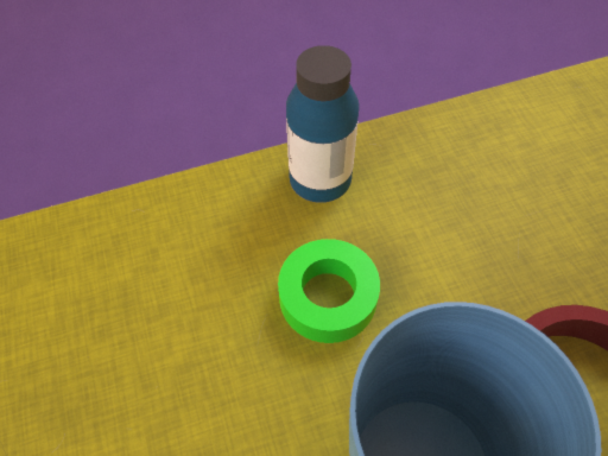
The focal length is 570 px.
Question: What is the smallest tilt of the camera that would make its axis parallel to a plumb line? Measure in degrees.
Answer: 32

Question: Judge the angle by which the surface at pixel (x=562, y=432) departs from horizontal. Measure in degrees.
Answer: 87

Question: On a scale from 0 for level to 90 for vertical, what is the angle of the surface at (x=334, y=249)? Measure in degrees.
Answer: 0

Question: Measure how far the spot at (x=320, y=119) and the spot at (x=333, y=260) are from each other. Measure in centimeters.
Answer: 8

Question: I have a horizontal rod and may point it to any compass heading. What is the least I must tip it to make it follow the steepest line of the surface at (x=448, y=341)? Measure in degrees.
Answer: 87

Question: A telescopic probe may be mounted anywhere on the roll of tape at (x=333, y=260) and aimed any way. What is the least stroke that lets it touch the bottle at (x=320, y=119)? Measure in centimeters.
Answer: 4

